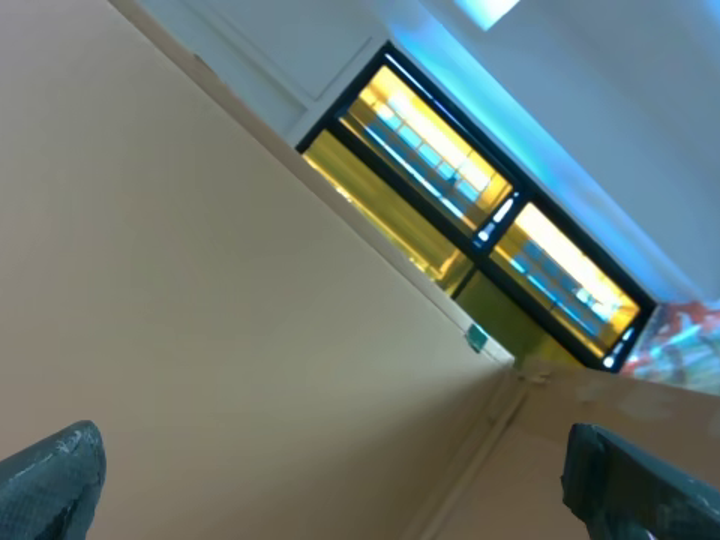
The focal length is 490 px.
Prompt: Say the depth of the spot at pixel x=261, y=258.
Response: 79.5cm

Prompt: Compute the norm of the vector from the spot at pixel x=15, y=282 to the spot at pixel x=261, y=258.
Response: 35.5cm

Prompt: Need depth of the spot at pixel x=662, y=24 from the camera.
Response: 216.4cm

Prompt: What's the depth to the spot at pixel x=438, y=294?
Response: 91.3cm

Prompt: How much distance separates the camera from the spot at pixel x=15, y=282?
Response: 67.1cm

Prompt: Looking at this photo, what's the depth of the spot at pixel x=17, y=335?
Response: 67.2cm

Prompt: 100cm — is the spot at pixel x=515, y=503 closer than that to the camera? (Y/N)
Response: Y

